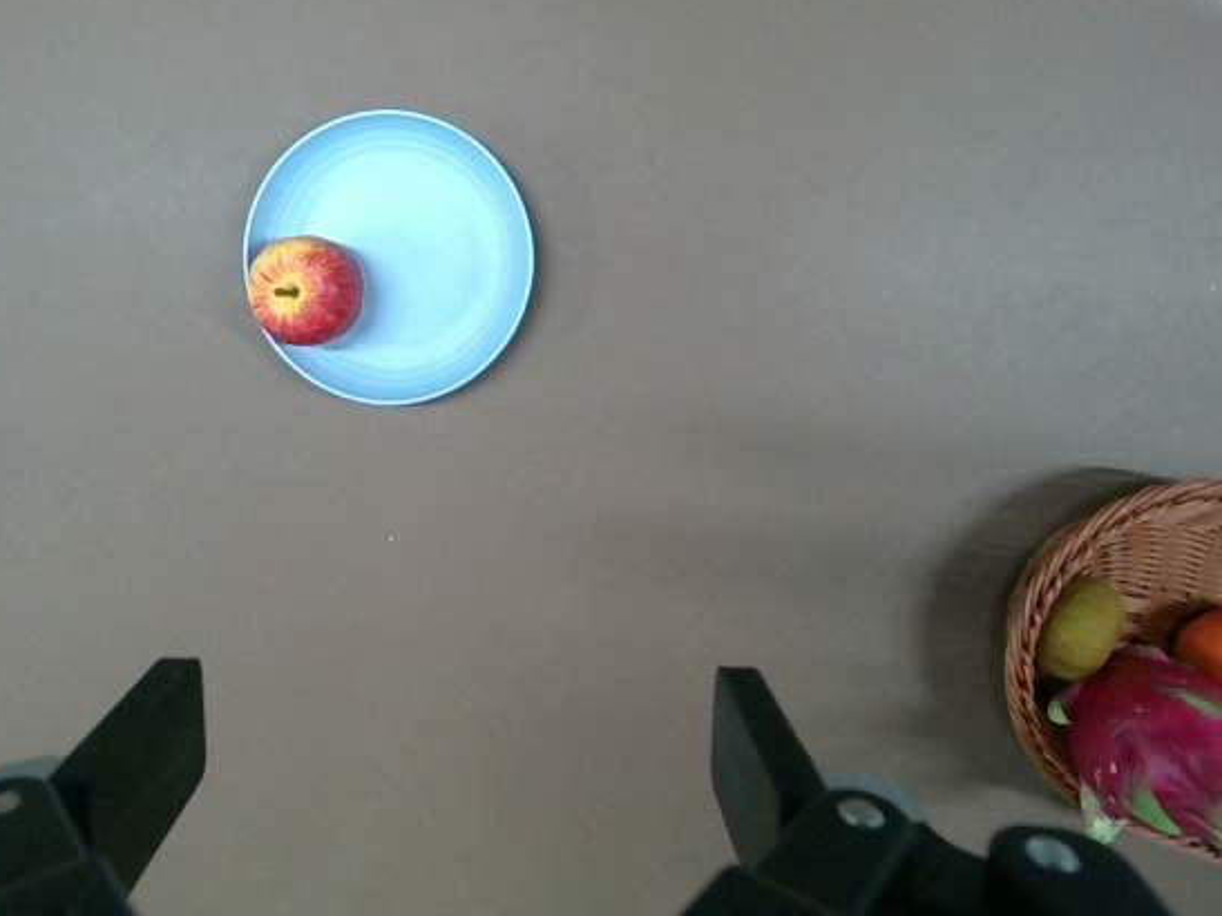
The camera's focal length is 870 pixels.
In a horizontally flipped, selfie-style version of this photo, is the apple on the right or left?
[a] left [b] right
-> b
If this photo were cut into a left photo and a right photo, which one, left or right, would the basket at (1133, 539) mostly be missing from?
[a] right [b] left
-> b
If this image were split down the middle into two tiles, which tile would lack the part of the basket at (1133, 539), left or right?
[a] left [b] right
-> a
